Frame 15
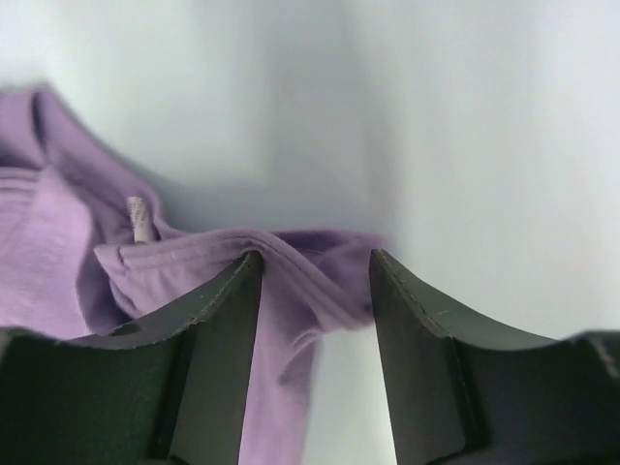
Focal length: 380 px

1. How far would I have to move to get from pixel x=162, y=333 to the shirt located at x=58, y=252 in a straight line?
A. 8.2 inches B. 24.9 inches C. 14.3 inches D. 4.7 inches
D. 4.7 inches
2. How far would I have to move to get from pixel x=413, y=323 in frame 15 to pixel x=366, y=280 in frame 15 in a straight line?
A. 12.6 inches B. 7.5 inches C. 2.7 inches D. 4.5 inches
C. 2.7 inches
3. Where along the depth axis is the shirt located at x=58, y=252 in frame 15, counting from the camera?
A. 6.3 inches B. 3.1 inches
A. 6.3 inches
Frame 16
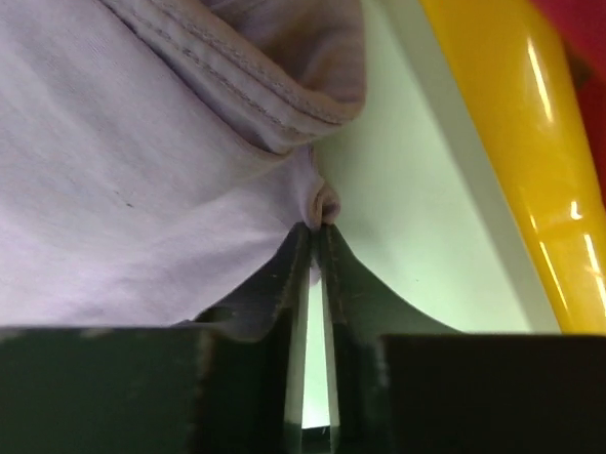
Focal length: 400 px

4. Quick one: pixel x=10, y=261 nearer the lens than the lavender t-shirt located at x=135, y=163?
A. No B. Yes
A. No
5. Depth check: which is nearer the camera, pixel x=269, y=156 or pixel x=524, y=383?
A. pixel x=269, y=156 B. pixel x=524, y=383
B. pixel x=524, y=383
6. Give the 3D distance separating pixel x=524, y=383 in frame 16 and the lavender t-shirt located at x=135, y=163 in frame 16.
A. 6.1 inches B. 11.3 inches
A. 6.1 inches
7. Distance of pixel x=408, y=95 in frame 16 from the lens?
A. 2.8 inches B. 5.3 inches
B. 5.3 inches
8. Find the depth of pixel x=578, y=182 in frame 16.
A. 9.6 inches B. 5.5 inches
B. 5.5 inches
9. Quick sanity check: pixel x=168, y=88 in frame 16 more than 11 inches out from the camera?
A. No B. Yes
A. No
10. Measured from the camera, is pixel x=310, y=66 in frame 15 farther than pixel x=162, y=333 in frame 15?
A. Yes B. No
A. Yes
